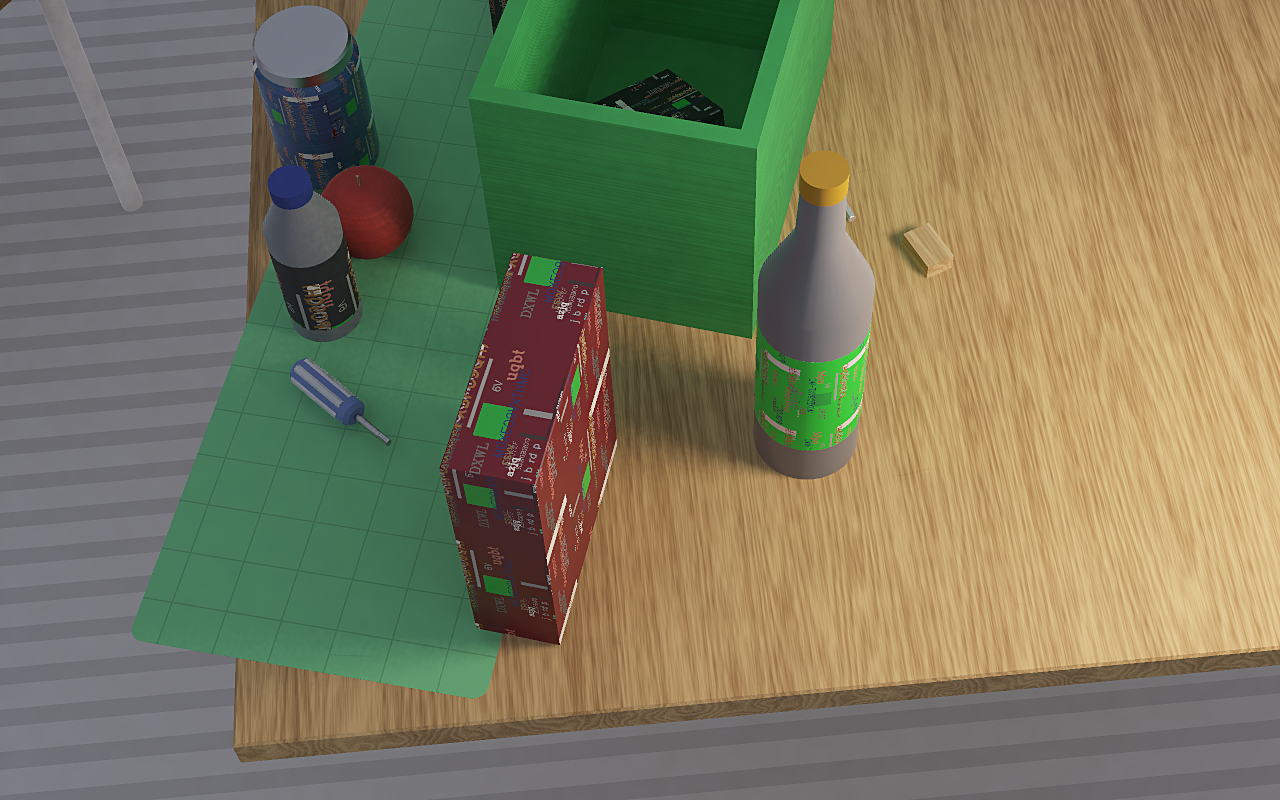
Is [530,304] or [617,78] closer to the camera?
[530,304]

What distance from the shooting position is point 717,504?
1.386 metres

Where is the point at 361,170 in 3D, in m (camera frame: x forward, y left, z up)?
(1.482, 0.213, 0.176)

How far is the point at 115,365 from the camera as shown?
7.958 feet

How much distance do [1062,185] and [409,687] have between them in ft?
2.133

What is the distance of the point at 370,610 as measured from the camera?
1.349 metres

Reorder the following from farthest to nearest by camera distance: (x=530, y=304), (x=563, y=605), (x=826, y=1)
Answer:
(x=826, y=1)
(x=563, y=605)
(x=530, y=304)

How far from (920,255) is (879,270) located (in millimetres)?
34

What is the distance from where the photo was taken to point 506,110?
131.2cm

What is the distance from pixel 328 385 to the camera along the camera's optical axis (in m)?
1.426

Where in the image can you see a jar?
(315, 92)

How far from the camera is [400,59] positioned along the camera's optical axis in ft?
5.353

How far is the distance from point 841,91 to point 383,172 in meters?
0.388

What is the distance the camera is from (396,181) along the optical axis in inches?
58.53

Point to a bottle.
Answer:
(310,258)

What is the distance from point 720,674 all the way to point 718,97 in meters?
0.517

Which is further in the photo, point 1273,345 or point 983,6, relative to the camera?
point 983,6

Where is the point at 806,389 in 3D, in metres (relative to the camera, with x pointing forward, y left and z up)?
(1.297, -0.112, 0.007)

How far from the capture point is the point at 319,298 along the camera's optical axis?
1429 millimetres
